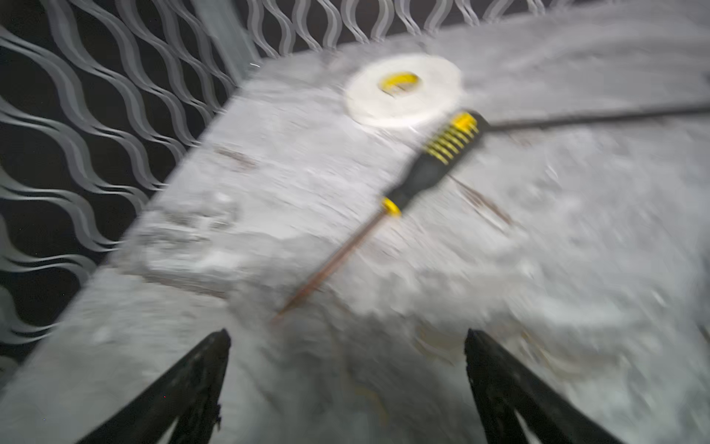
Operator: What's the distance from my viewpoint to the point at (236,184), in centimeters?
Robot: Maybe 23.3 cm.
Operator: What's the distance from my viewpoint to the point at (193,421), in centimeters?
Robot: Maybe 7.9 cm.
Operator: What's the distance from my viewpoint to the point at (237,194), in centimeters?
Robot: Maybe 22.4 cm.
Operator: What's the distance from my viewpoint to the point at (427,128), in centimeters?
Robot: Maybe 22.1 cm.
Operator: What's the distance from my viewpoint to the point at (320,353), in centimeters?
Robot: Maybe 13.2 cm.
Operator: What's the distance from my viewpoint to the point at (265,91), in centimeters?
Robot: Maybe 34.1 cm.
